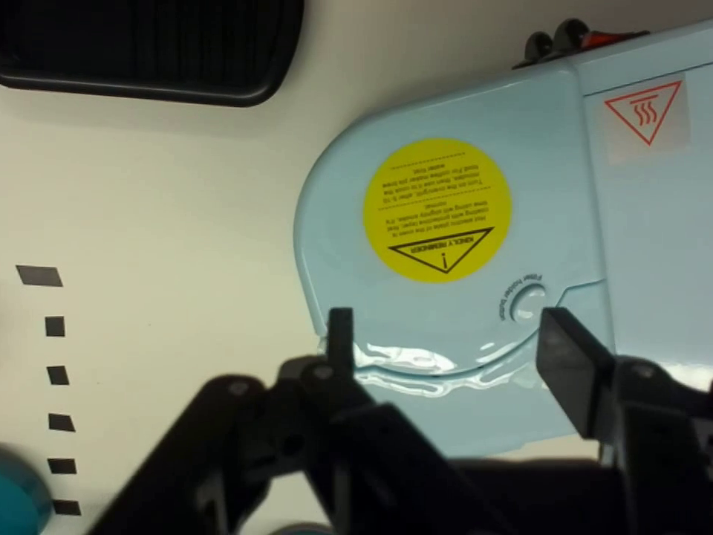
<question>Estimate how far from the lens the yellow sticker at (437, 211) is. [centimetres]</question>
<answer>approximately 24.0 cm</answer>
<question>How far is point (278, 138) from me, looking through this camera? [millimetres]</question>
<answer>approximately 441 mm</answer>
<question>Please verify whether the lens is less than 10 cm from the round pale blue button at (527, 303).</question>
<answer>no</answer>
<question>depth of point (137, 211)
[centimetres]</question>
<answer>approximately 46.1 cm</answer>
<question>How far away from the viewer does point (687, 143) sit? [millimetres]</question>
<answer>approximately 235 mm</answer>
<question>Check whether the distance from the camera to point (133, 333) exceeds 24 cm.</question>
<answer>yes</answer>
